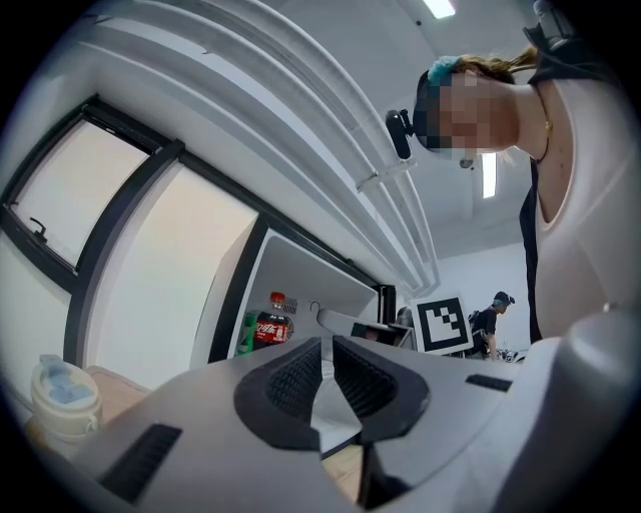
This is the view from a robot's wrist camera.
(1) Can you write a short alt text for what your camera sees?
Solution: A wide, fisheye view past a gripper's dark textured jaws shows a bright white room with black-framed windows and people wearing head-mounted gear.
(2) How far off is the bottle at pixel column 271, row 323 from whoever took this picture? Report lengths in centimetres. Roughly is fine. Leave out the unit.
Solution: 25
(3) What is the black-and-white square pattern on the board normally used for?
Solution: It is a marker that cameras detect to work out position and orientation.
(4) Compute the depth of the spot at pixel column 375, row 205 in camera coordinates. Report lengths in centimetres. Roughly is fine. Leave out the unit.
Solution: 112
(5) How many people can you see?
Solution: Two people.
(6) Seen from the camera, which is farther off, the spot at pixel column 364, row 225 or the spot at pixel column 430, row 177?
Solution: spot at pixel column 430, row 177
